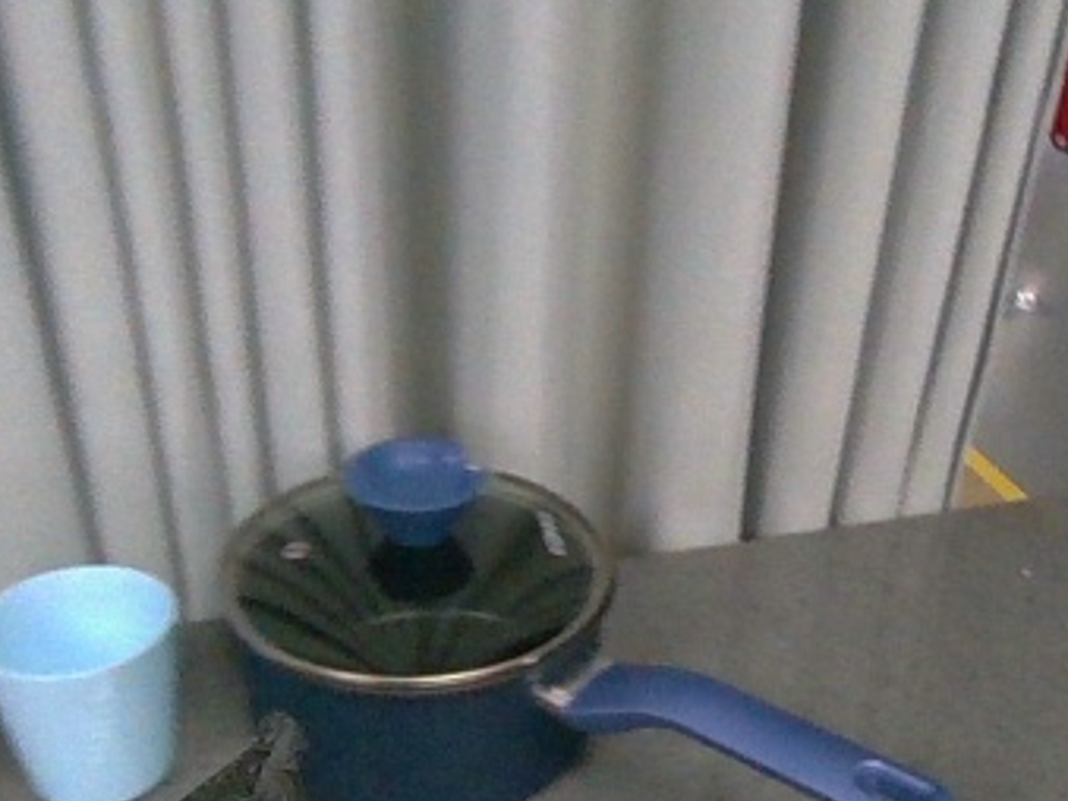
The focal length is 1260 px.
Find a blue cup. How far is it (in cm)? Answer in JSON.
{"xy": [70, 648], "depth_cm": 53.8}
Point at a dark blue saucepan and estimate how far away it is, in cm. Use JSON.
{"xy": [420, 594], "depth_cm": 53.4}
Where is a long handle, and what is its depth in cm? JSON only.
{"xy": [609, 701], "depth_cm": 49.8}
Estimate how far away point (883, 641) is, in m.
0.683
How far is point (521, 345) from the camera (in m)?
0.638
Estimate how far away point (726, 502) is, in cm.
75.0
